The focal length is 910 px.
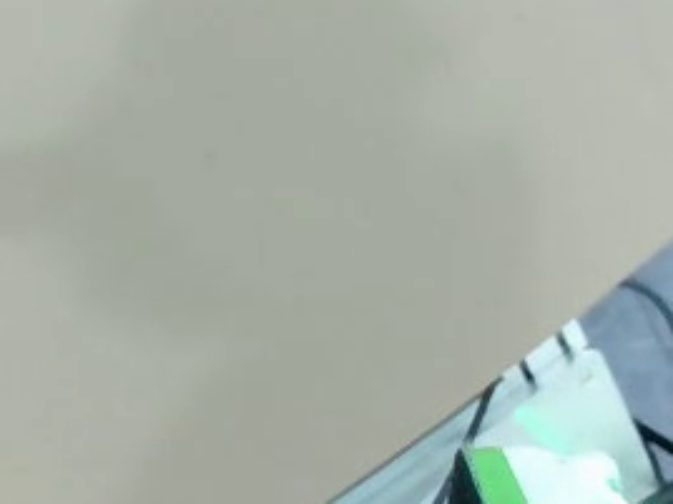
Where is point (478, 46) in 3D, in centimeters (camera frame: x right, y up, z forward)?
(5.7, 8.0, 35.4)

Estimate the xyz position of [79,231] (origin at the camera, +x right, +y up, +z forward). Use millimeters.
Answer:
(-92, 7, 319)

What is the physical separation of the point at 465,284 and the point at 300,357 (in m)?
0.075

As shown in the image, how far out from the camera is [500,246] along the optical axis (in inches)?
14.92

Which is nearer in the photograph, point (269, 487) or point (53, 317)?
point (53, 317)

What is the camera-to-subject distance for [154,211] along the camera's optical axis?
0.327 m

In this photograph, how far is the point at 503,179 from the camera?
1.220ft

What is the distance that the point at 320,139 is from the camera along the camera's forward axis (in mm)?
341

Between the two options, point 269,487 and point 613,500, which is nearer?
point 269,487

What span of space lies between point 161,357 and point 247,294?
0.132 feet

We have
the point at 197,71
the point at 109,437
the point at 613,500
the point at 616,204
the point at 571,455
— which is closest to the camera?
the point at 197,71

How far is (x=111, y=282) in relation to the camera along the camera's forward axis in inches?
12.90

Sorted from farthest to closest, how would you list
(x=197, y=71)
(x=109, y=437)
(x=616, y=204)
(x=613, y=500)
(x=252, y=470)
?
(x=613, y=500), (x=616, y=204), (x=252, y=470), (x=109, y=437), (x=197, y=71)

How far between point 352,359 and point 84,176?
0.130m

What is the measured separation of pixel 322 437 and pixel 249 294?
0.071m

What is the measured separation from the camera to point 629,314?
60.27 inches

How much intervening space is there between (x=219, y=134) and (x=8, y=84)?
0.256 feet

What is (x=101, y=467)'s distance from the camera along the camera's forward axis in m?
0.344

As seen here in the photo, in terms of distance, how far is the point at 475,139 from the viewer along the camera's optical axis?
36.3cm

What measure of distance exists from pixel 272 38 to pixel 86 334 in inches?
5.08

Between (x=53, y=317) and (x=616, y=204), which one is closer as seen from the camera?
(x=53, y=317)

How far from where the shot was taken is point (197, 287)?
1.112ft

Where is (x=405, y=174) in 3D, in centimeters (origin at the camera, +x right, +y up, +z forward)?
(2.7, 3.0, 35.6)
